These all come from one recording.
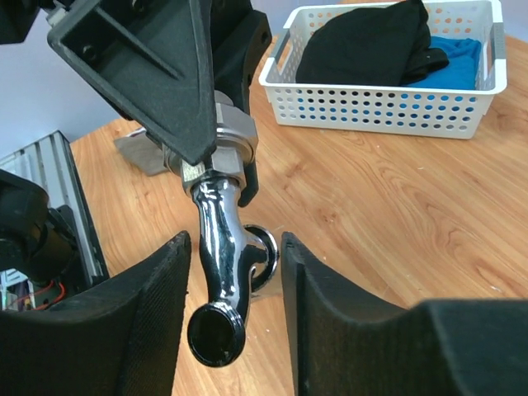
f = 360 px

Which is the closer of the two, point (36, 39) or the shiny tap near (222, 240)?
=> The shiny tap near (222, 240).
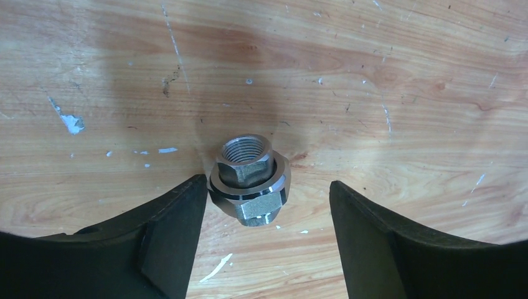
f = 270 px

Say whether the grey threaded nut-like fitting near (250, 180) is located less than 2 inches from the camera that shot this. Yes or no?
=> no
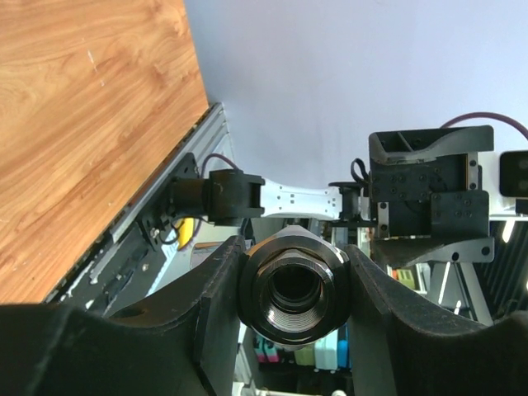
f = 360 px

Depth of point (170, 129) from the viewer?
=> Approximately 24.0 inches.
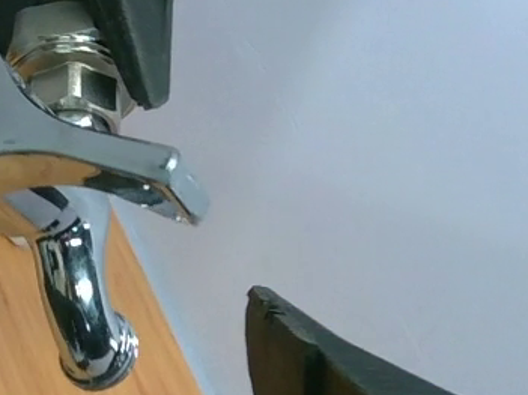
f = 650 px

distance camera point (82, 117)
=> Looks like 6.1 inches.
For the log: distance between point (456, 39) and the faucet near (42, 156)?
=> Around 25.7 inches.
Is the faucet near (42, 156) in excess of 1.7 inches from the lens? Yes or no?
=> yes
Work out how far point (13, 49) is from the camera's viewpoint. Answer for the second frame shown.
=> Estimated at 3.8 inches.
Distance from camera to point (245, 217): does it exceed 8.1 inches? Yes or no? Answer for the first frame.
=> yes
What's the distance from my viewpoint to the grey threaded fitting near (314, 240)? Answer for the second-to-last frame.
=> About 4.7 inches from the camera.
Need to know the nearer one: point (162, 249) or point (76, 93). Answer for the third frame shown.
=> Point (76, 93) is in front.
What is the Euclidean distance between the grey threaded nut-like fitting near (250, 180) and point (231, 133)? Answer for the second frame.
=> Around 1.3 inches, point to point.
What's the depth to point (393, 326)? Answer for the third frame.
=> It's 2.6 inches away.
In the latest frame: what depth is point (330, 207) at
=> Close to 28.8 inches.
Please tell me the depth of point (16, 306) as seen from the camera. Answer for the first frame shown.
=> That's 17.5 inches.
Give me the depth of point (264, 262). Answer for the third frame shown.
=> Estimated at 4.7 inches.
